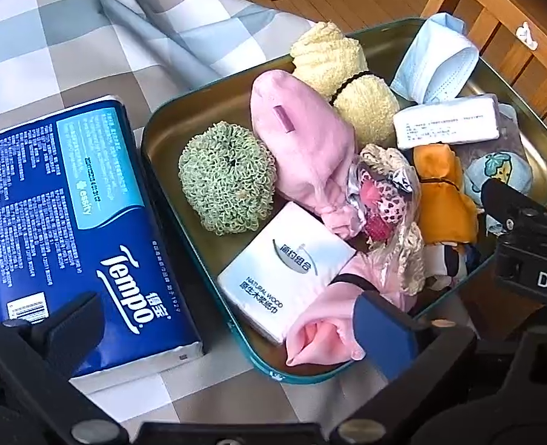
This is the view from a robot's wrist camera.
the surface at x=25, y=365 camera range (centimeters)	7.5
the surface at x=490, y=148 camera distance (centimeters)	29.3
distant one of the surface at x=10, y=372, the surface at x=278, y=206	surface at x=278, y=206
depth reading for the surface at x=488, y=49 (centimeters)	40.4
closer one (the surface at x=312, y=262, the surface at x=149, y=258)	surface at x=149, y=258
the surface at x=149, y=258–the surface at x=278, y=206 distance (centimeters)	9.6
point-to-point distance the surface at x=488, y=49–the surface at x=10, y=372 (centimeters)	47.6
